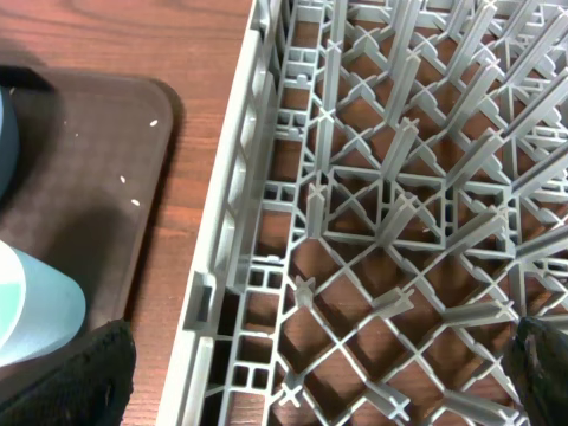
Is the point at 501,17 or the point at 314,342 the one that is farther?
the point at 501,17

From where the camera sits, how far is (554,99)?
255 millimetres

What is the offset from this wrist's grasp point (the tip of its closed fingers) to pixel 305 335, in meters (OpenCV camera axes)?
(0.009, 0.055, 0.185)

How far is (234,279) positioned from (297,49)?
215 mm

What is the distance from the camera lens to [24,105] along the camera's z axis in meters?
0.36

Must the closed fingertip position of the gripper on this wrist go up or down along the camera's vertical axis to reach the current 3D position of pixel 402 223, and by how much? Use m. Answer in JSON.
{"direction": "up", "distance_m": 0.028}

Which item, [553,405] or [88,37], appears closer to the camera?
[553,405]

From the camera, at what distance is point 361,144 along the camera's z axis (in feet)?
1.00

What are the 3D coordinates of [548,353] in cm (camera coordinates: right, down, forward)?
(5.4, 2.9, 7.3)

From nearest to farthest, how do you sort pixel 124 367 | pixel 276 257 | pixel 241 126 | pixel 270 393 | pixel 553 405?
pixel 553 405
pixel 124 367
pixel 241 126
pixel 270 393
pixel 276 257

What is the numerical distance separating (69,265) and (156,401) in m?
0.12

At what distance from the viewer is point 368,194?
0.30 metres

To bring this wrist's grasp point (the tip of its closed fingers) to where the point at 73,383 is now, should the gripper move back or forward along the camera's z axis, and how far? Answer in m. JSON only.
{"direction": "back", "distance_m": 0.018}

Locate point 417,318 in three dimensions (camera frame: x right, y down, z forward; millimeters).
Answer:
(99, 79, 277)

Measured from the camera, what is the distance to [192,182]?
32.9 centimetres

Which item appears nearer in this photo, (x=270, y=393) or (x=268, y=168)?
(x=270, y=393)

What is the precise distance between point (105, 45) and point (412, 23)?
11.26 inches

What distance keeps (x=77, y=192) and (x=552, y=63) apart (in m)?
0.42

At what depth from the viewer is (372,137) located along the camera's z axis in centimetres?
31.9

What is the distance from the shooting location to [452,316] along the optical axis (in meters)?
0.26

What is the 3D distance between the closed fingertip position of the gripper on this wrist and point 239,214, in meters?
0.17

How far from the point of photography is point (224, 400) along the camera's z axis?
0.841ft

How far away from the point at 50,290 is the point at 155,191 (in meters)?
0.11

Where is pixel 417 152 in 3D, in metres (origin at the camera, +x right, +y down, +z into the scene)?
(0.107, -0.049, 0.300)

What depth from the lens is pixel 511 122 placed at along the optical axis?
29.9cm

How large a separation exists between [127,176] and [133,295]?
0.10 meters

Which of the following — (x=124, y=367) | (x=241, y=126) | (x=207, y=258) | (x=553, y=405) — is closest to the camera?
(x=553, y=405)
